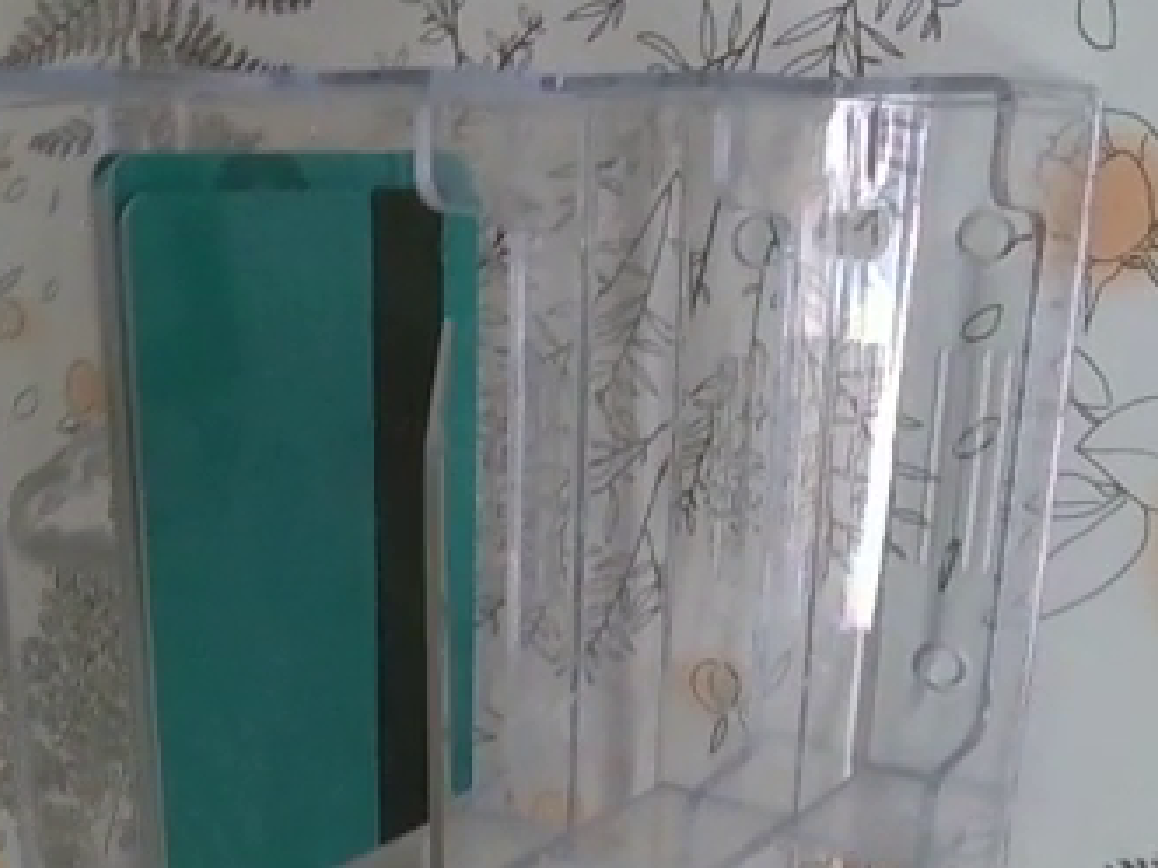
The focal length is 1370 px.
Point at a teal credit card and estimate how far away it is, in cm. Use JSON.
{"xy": [288, 288], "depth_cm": 15.1}
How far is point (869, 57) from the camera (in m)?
0.19
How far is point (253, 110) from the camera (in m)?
0.24
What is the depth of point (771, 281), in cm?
20.1
